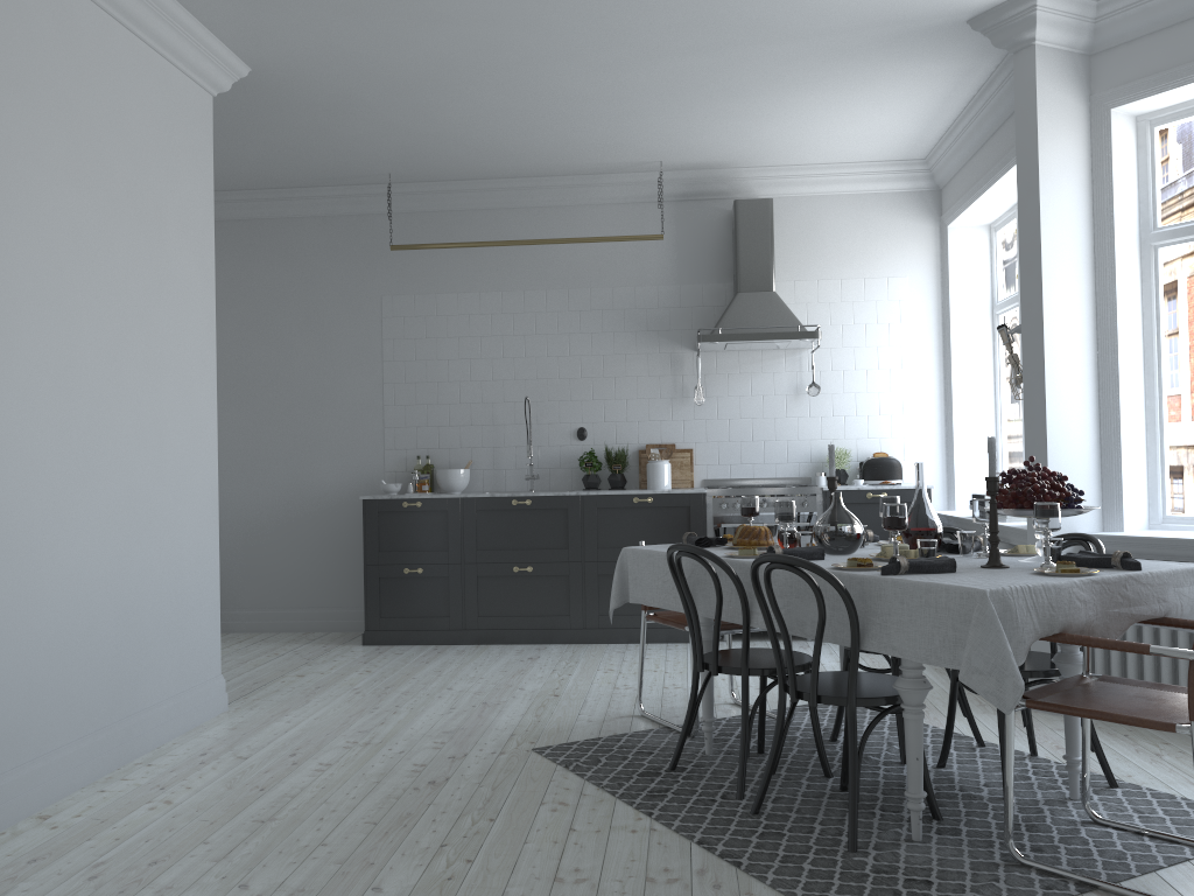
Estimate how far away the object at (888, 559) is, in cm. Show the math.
Edges: (871, 559), (932, 558)
True size ≈ 22.2 cm
Size in pixels = √((932 - 871)² + (559 - 558)²) = 61 px
Focal length ≈ 1030 px
Depth = focal length × true size / size in pixels = 1030 × 22.2 / 61 = 374.9 cm
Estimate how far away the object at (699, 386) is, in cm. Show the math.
Edges: (699, 354), (699, 405)
True size ≈ 37.5 cm
Size in pixels = 405 - 354 = 51 px
Depth = focal length × true size / size in pixels = 1030 × 37.5 / 51 = 757.4 cm
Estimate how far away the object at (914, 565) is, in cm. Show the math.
Edges: (881, 567), (956, 564)
True size ≈ 23.9 cm
Size in pixels = √((956 - 881)² + (567 - 564)²) = 75 px
Depth = focal length × true size / size in pixels = 1030 × 23.9 / 75 = 328.2 cm
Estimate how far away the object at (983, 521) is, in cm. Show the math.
Edges: (982, 494), (982, 551)
True size ≈ 20.7 cm
Size in pixels = 551 - 494 = 57 px
Depth = focal length × true size / size in pixels = 1030 × 20.7 / 57 = 374.1 cm
